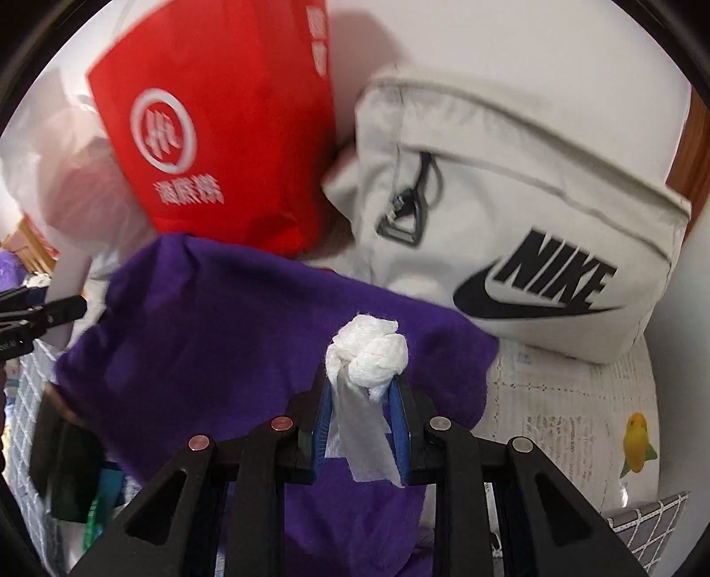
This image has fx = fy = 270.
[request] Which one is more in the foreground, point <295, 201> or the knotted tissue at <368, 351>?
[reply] the knotted tissue at <368, 351>
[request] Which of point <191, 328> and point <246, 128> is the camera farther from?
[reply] point <191, 328>
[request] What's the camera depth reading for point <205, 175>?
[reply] around 18.4 cm
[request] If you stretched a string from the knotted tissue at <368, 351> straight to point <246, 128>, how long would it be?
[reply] around 16.7 cm
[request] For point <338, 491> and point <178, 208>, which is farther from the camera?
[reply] point <178, 208>
